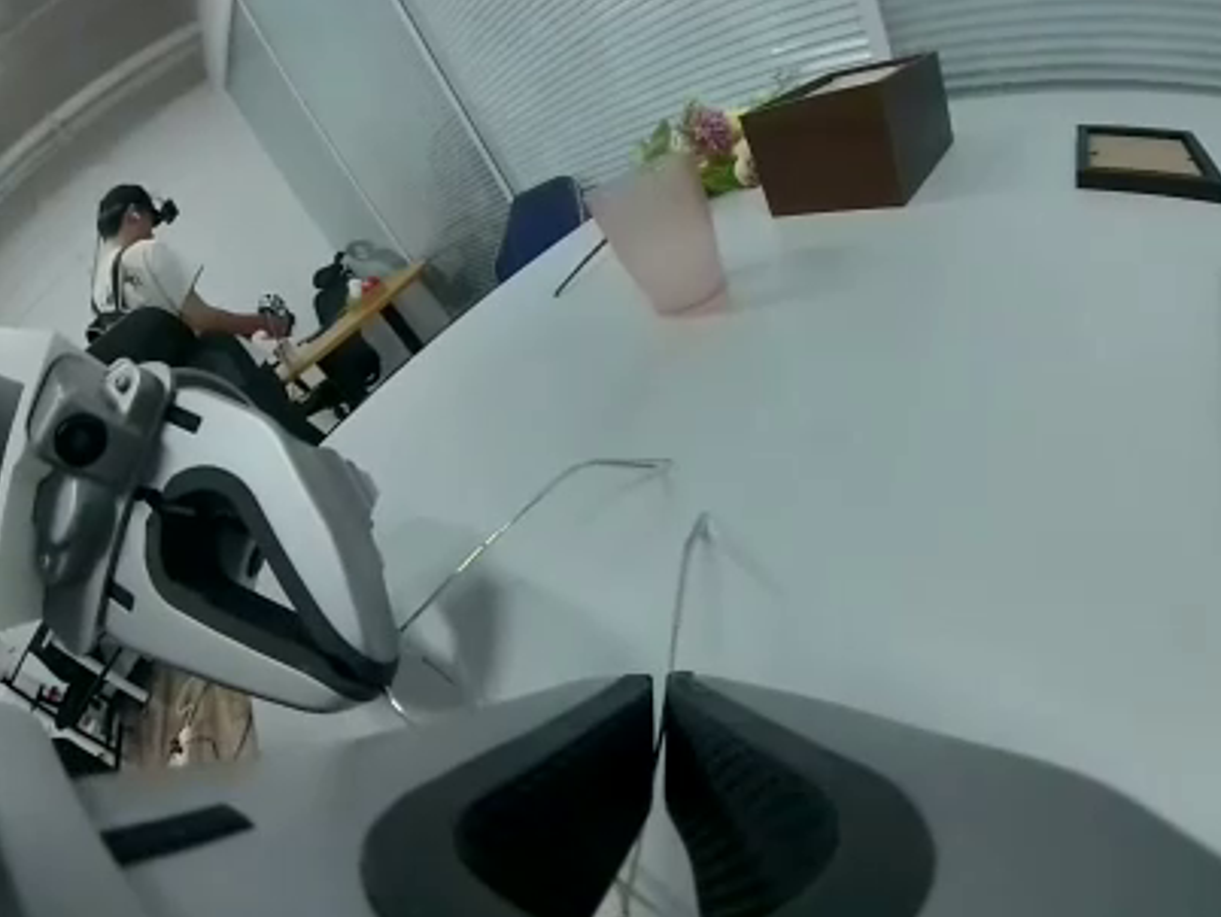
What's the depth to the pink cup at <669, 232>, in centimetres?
28.0 cm
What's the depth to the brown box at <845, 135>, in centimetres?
29.7 cm
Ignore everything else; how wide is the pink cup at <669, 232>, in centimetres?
7.0 cm
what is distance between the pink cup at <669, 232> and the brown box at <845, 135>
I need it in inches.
6.7 in
